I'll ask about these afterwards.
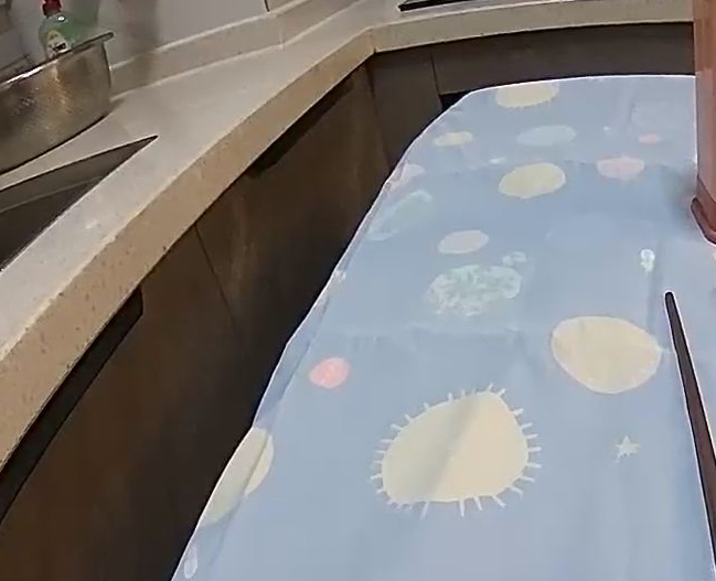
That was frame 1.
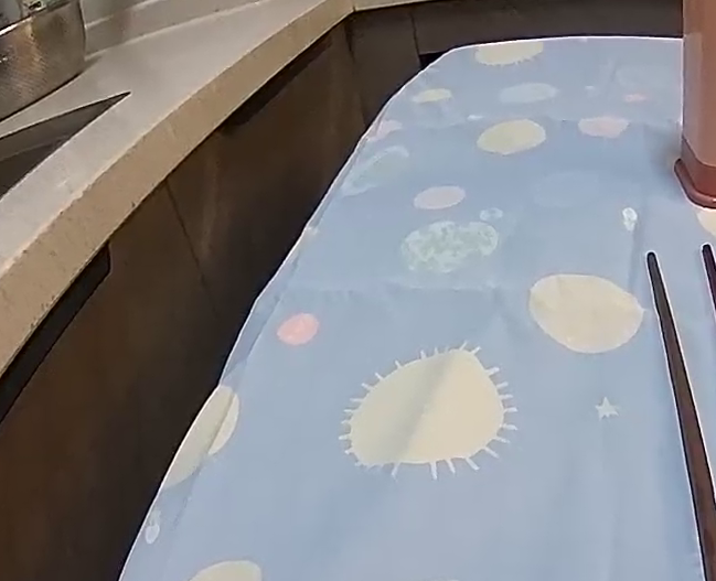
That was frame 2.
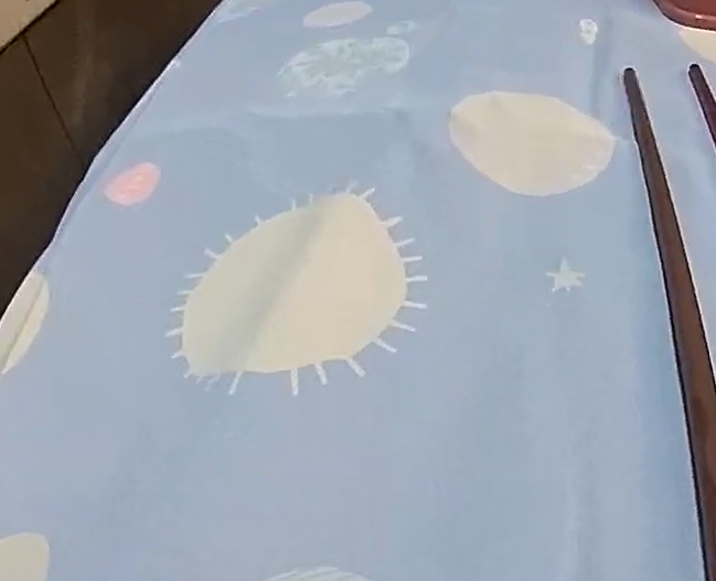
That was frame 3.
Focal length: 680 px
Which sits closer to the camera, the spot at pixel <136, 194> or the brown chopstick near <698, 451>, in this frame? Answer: the brown chopstick near <698, 451>
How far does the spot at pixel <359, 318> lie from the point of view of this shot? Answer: ~16.2 cm
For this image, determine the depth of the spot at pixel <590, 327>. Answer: ~14.7 cm
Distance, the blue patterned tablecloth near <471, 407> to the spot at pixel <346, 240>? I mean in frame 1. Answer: ~58.2 cm
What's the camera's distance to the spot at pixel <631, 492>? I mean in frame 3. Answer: ~11.8 cm
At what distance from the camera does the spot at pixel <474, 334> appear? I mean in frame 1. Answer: ~32.5 cm
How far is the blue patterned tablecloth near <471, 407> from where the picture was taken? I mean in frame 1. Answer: ~28.2 cm
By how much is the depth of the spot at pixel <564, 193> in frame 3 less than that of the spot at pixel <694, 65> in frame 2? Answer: 13.9 cm
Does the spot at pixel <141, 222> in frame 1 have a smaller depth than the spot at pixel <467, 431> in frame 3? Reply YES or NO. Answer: NO
